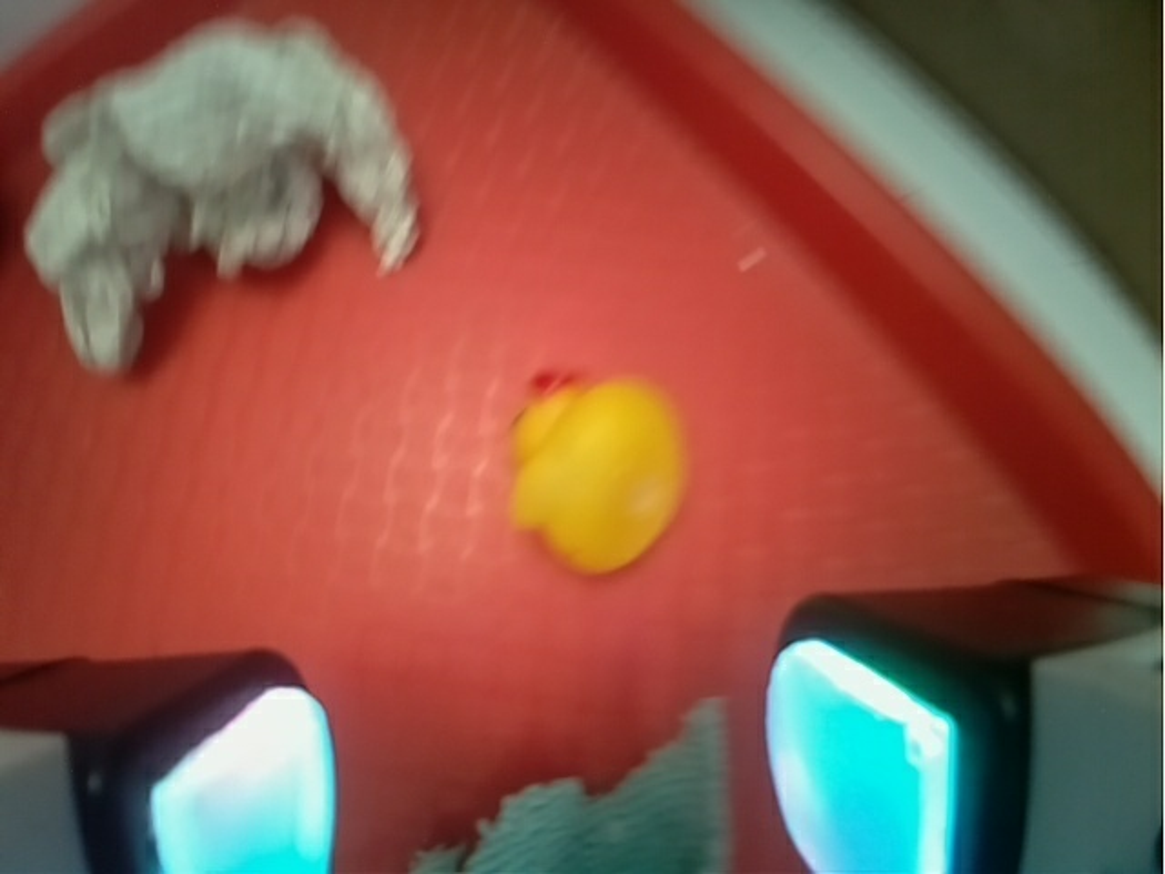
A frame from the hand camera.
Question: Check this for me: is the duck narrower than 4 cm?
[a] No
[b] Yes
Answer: b

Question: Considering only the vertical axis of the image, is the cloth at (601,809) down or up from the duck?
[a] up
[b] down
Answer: b

